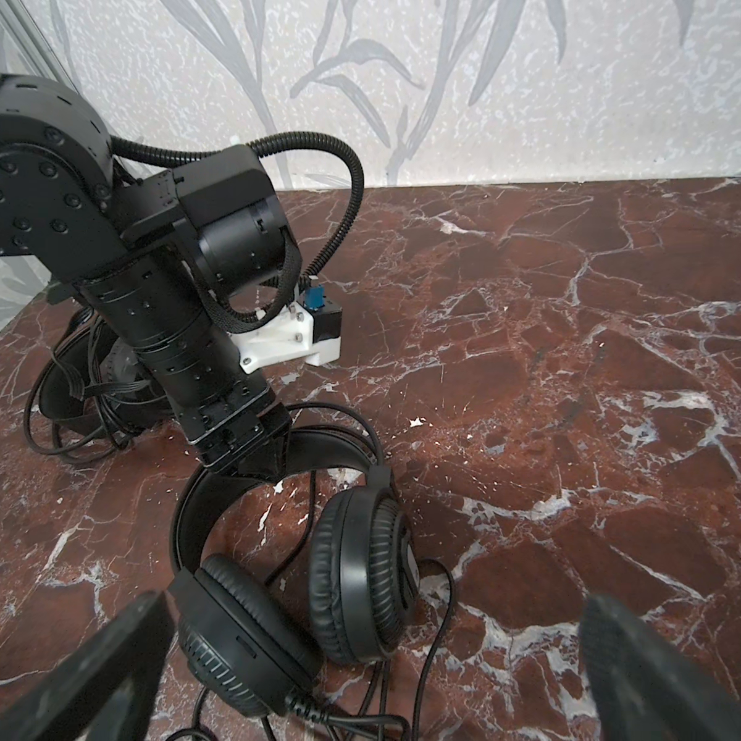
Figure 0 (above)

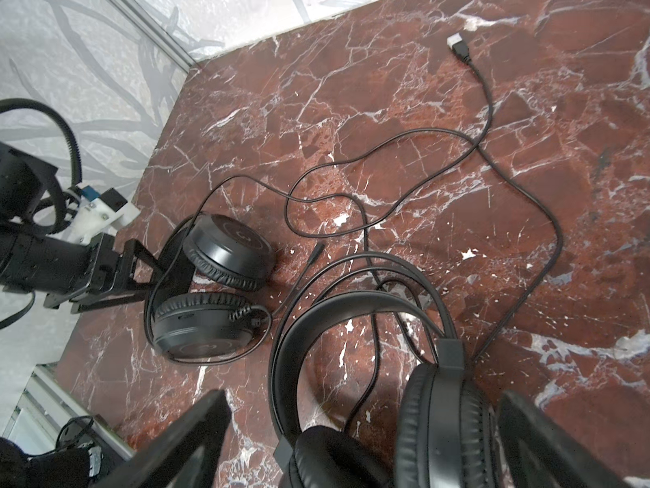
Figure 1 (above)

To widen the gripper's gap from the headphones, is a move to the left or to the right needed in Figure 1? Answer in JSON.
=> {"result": "left"}
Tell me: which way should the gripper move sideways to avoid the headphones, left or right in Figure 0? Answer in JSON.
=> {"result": "right"}
